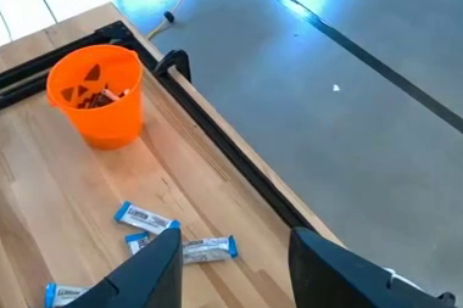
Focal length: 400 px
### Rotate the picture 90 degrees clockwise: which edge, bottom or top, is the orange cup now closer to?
Top.

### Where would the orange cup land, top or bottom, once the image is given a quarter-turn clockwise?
Top.

